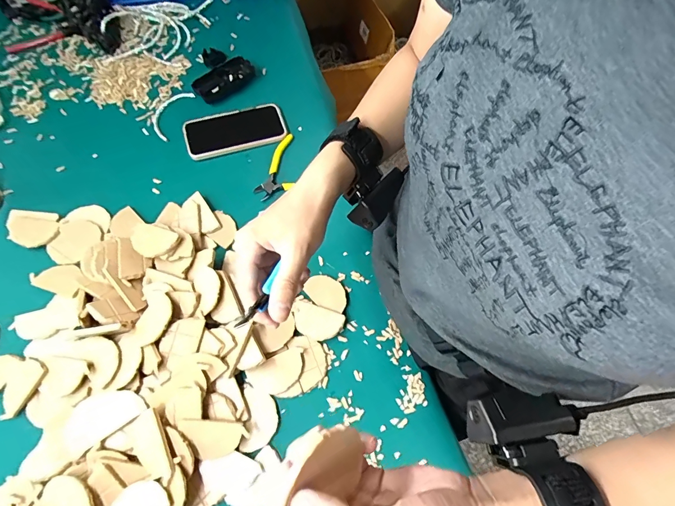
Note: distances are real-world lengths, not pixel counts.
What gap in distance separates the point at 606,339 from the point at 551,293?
0.097 feet

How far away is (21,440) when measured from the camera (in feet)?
1.426

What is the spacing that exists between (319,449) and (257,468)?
0.276 m

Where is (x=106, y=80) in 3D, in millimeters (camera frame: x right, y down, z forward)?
(-405, -303, 648)

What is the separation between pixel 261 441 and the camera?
43.8cm

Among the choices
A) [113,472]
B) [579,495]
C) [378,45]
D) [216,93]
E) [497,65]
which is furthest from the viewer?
[378,45]

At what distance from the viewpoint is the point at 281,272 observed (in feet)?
0.931

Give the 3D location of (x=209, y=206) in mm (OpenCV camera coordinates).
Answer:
(-194, -70, 556)

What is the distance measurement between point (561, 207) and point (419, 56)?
23.9cm

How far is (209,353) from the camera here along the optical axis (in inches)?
17.35

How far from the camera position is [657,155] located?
5.60 inches

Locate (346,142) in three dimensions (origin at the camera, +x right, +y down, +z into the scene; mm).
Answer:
(8, -96, 322)

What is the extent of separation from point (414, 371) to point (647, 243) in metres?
0.355

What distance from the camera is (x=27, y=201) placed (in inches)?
22.02

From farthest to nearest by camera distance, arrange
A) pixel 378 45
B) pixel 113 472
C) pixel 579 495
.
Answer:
pixel 378 45, pixel 113 472, pixel 579 495

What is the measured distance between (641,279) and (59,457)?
54.5 centimetres

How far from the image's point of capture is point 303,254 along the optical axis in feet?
0.941

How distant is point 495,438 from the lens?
24.4 centimetres

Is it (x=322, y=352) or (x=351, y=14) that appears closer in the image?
(x=322, y=352)

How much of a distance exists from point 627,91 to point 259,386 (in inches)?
17.12

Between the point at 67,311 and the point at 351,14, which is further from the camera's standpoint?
the point at 351,14

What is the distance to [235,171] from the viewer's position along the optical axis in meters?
0.592

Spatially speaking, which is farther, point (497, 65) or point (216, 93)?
point (216, 93)
